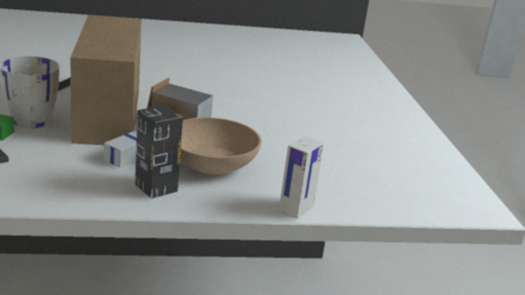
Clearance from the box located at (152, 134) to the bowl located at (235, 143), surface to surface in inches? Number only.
1.0
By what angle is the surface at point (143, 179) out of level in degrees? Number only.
90
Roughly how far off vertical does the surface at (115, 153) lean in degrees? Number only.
1
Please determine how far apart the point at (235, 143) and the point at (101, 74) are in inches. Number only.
9.6
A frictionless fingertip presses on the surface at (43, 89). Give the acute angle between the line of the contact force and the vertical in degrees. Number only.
85
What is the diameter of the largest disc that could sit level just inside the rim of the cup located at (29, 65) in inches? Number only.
3.6
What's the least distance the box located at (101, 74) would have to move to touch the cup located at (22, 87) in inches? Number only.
1.1
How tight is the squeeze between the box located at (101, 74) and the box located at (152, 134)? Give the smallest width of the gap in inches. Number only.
4.5
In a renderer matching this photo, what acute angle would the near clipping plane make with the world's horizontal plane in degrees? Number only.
64
